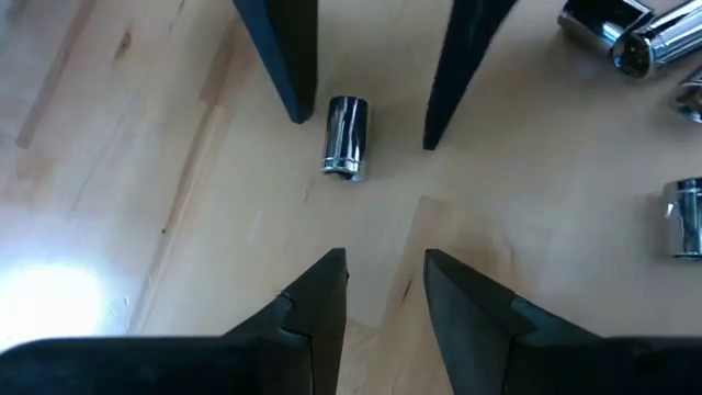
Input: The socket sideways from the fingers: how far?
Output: 1.3 cm to the left
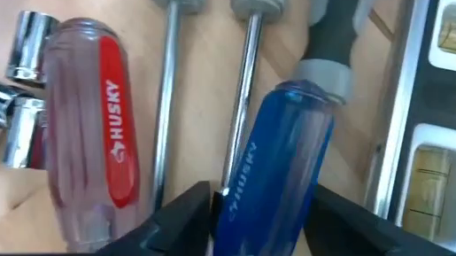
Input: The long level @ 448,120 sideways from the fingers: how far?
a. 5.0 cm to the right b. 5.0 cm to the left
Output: a
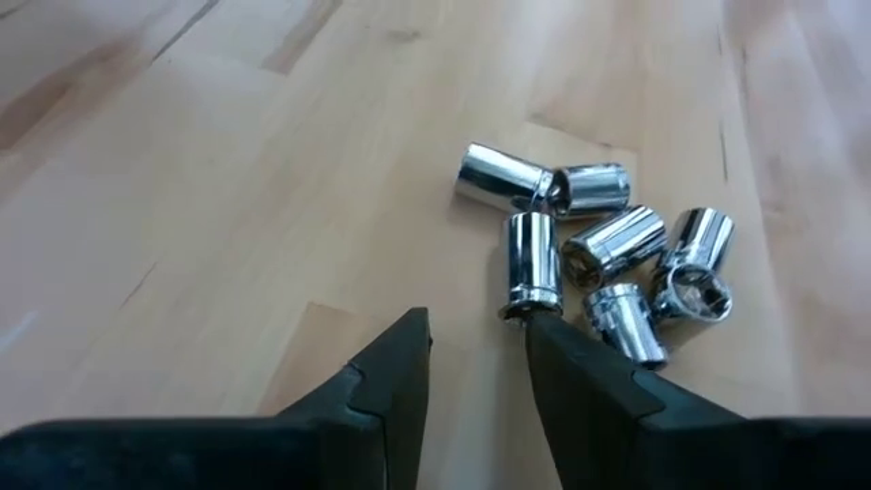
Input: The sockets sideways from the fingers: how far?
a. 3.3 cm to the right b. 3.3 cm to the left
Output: a
